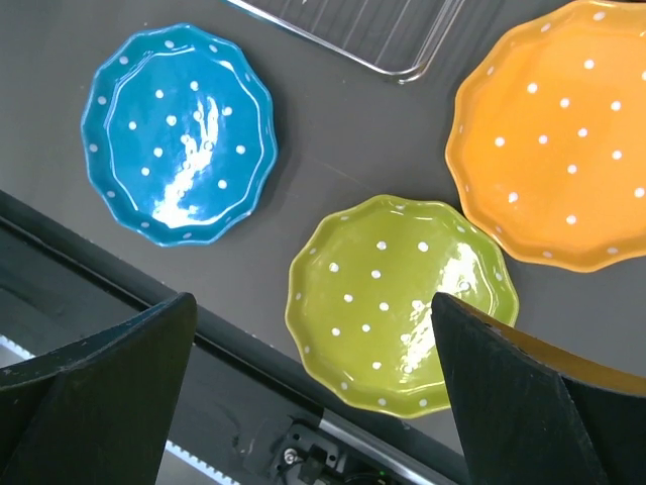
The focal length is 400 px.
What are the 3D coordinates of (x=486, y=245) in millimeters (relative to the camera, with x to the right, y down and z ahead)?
(131, -1, 316)

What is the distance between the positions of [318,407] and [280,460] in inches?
2.57

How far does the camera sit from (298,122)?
1.164ft

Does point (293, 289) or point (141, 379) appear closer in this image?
point (141, 379)

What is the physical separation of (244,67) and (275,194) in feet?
0.366

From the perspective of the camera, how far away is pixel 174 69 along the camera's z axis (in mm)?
362

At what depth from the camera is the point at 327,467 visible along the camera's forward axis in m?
0.390

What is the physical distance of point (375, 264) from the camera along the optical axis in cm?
34.7

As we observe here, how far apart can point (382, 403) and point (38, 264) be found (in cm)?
39.4

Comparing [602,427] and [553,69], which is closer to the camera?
[602,427]

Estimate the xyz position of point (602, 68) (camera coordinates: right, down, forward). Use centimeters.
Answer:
(20.9, -13.3, 29.3)

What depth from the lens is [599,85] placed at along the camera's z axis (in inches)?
11.62

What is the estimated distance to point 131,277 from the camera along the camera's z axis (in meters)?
0.417

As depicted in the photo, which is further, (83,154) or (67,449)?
(83,154)

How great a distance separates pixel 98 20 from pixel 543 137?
421 millimetres

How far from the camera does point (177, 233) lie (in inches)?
14.86

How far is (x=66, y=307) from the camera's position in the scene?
43.1cm
